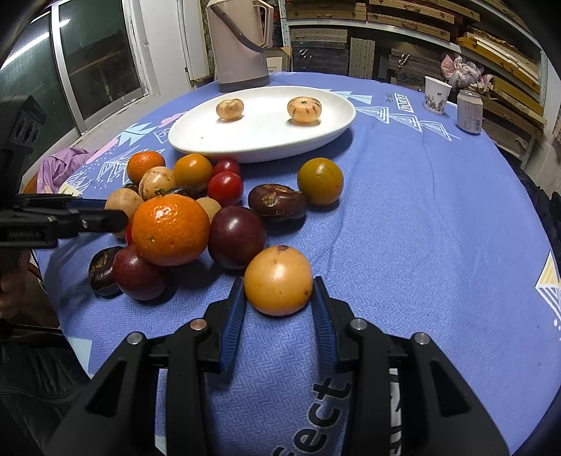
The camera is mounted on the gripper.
the surface at <322, 67> depth (from camera) (cm): 112.8
the surface at <163, 207> depth value (cm): 9.9
the surface at <431, 330> observed depth (cm): 9.5
closest between the surface at <237, 156> and the surface at <379, 257>: surface at <379, 257>
